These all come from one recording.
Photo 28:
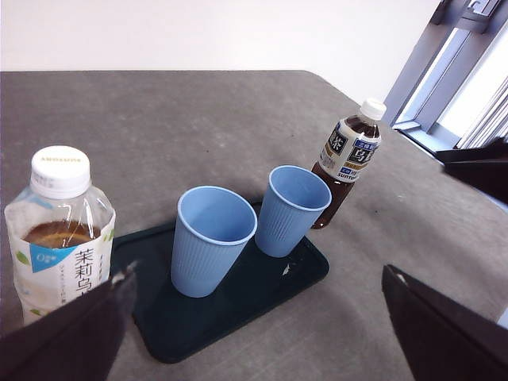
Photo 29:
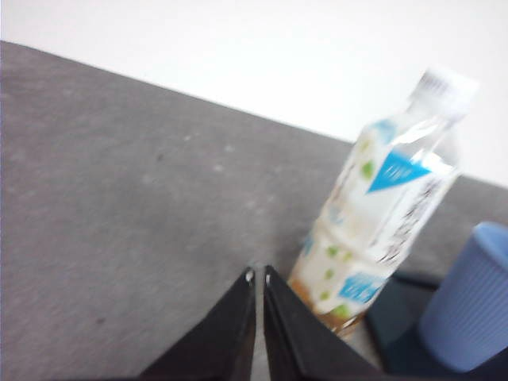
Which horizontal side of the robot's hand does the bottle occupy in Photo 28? Right
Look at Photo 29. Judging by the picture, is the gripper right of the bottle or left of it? Left
